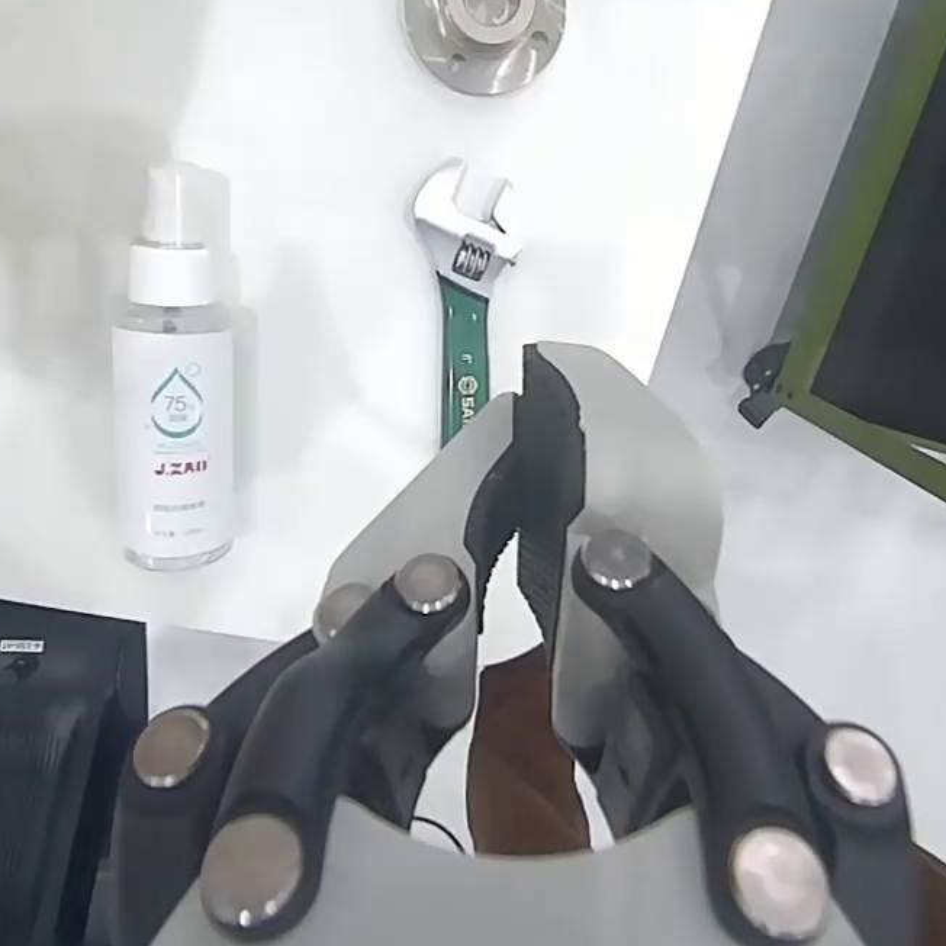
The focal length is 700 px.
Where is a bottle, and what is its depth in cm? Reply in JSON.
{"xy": [173, 347], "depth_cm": 23.3}
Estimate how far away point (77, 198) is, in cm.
24.3
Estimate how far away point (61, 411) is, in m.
0.264
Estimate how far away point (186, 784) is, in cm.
6.7
